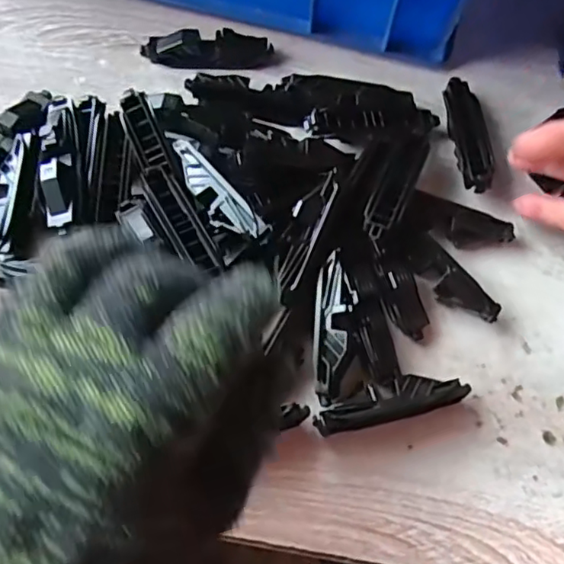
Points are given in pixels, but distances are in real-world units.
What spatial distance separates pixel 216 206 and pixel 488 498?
20.6cm

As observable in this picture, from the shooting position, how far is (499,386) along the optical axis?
319 millimetres

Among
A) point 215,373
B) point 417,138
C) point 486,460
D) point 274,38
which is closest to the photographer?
point 215,373

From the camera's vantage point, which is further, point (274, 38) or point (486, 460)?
point (274, 38)

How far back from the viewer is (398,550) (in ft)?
0.948

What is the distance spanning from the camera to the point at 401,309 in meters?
0.321

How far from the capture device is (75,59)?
0.375 meters

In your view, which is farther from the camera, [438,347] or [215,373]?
[438,347]

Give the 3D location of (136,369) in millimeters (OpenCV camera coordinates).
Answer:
(-45, 27, 182)

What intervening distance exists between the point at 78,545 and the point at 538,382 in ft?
0.816

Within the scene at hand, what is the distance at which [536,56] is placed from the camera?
1.282 feet

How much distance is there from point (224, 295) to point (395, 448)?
0.154 m

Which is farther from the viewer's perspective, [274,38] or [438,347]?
[274,38]

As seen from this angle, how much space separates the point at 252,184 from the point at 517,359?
0.580 feet

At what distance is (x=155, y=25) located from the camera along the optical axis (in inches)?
15.36

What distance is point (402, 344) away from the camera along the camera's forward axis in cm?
32.4

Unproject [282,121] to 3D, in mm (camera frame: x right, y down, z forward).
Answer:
(0, -97, 355)

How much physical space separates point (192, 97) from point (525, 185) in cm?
21.3

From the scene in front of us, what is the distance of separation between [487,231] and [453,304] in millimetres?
47

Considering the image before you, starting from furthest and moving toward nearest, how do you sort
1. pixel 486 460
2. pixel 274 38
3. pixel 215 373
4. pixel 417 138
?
1. pixel 274 38
2. pixel 417 138
3. pixel 486 460
4. pixel 215 373

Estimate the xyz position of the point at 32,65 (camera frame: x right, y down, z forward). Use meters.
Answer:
(-0.159, -0.139, 0.374)

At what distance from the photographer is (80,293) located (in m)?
0.198

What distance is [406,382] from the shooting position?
307 millimetres
